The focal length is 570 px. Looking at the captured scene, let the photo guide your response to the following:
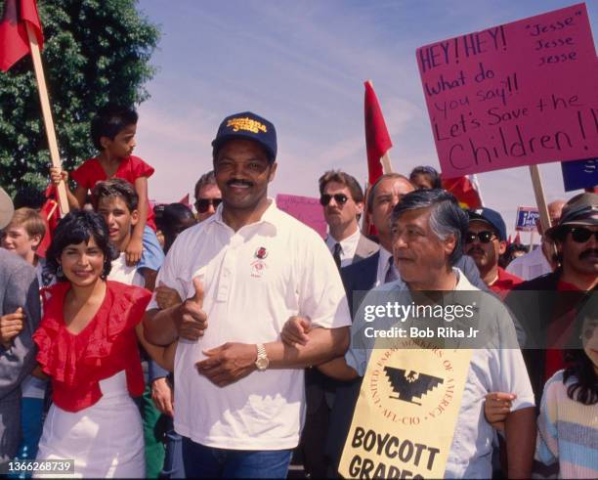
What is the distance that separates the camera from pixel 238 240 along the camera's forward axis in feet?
8.07

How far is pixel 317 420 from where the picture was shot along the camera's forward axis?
360cm

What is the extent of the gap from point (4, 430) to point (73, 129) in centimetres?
1330

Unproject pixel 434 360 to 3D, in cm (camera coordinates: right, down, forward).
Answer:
(49, 43, 204)

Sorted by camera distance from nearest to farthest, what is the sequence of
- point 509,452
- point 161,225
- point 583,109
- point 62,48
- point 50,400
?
point 509,452 < point 50,400 < point 583,109 < point 161,225 < point 62,48

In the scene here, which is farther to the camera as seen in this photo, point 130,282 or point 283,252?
point 130,282

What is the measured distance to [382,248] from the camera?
348 centimetres

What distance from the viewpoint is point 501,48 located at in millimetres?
4180

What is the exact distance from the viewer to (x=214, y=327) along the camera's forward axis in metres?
2.34

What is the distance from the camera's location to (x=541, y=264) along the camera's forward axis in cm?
489

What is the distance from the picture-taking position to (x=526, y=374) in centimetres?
204

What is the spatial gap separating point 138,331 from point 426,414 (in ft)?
4.84

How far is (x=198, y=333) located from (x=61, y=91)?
1467 centimetres

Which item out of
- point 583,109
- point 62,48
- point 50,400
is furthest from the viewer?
point 62,48

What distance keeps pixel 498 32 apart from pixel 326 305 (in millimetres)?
2889

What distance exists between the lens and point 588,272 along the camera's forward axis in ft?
9.01

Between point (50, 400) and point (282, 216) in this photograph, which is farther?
point (50, 400)

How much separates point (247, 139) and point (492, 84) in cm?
247

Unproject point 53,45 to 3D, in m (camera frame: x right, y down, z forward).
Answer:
(-6.23, -4.93, 14.35)

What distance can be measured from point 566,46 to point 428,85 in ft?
3.39

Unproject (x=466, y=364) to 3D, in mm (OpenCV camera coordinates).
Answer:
(591, 437, 1996)

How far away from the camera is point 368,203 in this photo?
152 inches

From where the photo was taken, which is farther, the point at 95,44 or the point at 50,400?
the point at 95,44
